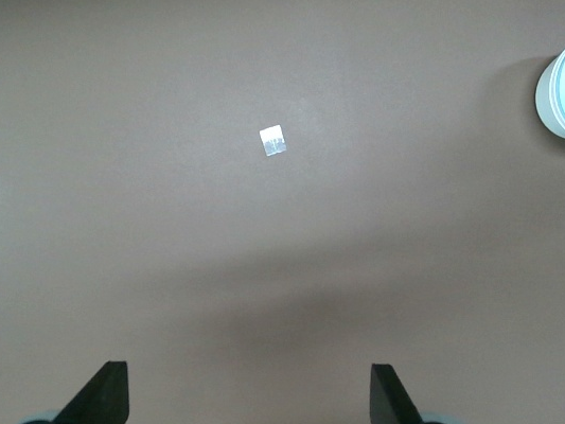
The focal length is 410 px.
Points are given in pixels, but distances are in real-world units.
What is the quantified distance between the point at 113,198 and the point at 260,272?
192 mm

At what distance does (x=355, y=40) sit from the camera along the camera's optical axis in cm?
46.4

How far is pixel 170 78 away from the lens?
1.532ft

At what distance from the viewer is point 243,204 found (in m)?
0.48

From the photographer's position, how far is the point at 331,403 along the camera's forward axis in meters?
0.50

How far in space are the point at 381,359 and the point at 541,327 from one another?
195mm

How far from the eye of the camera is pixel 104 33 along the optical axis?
463 mm

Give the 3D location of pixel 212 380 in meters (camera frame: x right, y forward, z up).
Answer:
(-0.085, 0.495, -0.205)

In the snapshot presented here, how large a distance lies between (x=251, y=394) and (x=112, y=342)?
0.18 metres

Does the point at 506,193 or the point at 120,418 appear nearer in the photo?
the point at 120,418

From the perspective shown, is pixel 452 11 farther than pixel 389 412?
Yes

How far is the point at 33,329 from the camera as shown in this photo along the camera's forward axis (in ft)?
1.60

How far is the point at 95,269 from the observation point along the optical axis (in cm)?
48.4

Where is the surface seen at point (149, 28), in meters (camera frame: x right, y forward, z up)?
(-0.150, 0.462, 0.208)

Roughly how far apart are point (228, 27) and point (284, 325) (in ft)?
1.15

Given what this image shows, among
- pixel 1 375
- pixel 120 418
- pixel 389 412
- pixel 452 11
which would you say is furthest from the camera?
pixel 1 375

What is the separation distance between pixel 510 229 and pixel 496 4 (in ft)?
0.84

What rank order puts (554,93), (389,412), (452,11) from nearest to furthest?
(389,412)
(554,93)
(452,11)

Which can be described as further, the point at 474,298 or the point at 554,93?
the point at 474,298

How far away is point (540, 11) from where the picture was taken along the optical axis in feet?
1.52

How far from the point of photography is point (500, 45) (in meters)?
0.47

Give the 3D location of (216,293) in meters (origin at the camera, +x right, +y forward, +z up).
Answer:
(-0.078, 0.487, -0.096)

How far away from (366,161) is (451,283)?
0.18 m
